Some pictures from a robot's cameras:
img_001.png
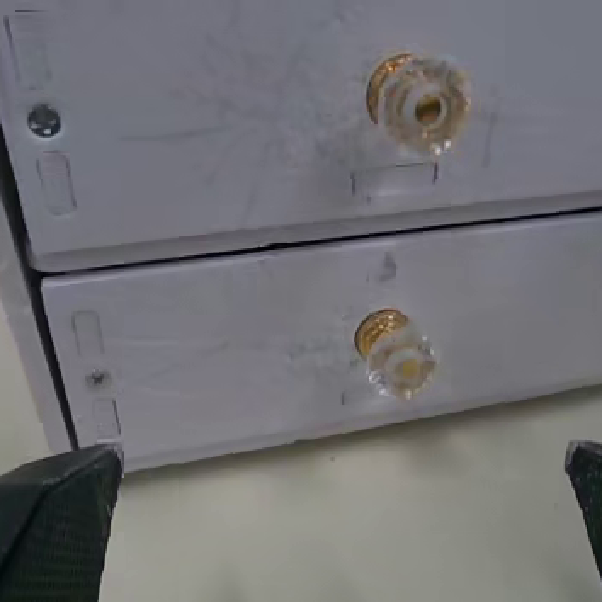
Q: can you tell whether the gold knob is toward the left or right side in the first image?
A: right
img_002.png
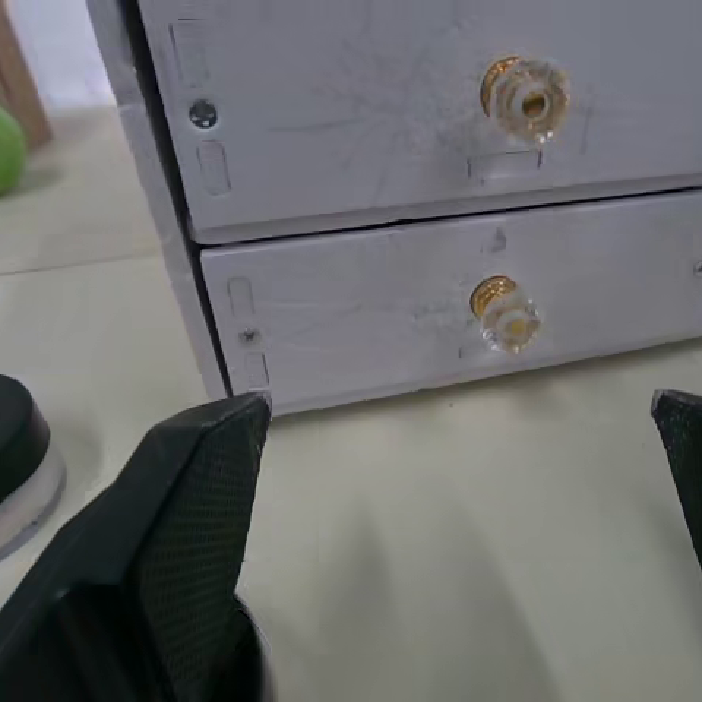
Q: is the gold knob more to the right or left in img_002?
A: right
